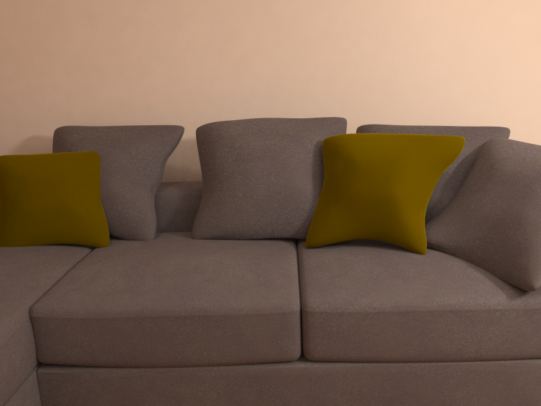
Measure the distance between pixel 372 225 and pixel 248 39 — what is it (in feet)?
4.57

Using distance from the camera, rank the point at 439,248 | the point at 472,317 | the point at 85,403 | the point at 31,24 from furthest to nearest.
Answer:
the point at 31,24
the point at 439,248
the point at 85,403
the point at 472,317

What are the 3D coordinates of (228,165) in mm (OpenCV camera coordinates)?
(-204, -183, 2742)

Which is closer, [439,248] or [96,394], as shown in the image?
[96,394]

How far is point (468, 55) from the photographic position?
3198 millimetres

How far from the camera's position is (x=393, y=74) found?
10.6 ft

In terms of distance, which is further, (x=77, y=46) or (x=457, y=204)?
(x=77, y=46)

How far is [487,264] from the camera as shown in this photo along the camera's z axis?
7.17 ft

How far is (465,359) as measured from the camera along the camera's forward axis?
2.05 meters

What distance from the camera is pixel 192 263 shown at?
235 centimetres

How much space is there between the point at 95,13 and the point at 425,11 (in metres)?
1.85

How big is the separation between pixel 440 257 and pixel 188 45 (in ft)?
6.07

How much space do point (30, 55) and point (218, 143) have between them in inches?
52.7

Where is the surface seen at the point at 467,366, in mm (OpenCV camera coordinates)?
(716, 593, 2062)

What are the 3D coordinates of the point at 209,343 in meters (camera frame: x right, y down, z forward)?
(-0.22, 0.51, 2.05)

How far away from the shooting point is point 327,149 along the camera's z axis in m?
2.66

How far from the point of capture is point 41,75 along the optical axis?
10.8 ft

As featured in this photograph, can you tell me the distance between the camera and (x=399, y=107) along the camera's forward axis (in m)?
3.27

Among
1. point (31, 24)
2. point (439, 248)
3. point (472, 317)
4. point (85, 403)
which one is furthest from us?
point (31, 24)

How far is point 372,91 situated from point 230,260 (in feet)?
4.76

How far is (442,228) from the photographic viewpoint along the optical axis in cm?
239

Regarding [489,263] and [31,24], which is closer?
[489,263]

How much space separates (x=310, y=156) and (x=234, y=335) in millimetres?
1031
